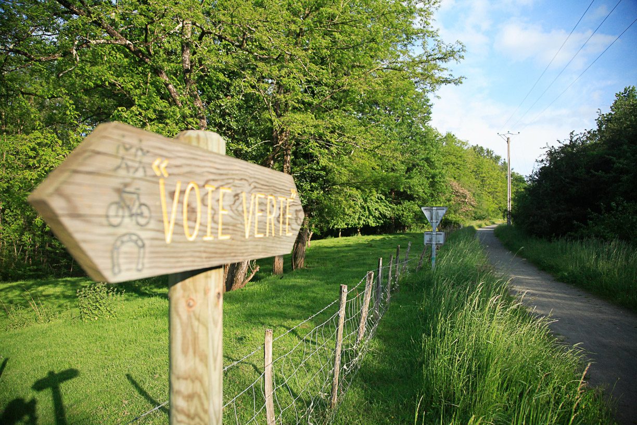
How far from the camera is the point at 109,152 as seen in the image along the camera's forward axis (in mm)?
874

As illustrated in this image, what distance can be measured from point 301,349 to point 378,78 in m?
8.92

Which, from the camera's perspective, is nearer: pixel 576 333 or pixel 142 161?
pixel 142 161

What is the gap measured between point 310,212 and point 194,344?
1229 centimetres

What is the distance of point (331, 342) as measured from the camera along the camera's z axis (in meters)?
5.73

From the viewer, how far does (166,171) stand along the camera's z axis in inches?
40.4

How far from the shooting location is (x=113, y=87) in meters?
9.22

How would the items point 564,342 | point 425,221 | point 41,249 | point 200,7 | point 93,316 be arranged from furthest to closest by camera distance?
point 425,221, point 41,249, point 93,316, point 200,7, point 564,342

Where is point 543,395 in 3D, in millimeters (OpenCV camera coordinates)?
(1963, 1599, 2947)

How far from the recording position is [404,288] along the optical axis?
9.24m

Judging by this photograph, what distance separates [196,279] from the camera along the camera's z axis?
1.26m

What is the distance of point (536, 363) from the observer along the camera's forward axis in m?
3.72

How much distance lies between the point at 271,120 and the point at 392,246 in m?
14.9

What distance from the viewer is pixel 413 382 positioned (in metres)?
4.12

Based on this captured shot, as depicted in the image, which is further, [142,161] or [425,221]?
[425,221]

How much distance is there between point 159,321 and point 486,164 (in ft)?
258

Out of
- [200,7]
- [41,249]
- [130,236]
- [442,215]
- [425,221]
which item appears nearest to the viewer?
[130,236]

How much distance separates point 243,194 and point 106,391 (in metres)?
5.13

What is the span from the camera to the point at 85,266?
2.84 ft

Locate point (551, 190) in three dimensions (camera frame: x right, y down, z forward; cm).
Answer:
(1255, -116, 1817)

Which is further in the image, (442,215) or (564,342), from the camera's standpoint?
(442,215)

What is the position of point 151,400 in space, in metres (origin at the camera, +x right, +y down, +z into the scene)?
(-2.21, 2.48, 4.46)

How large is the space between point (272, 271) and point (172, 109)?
8354mm
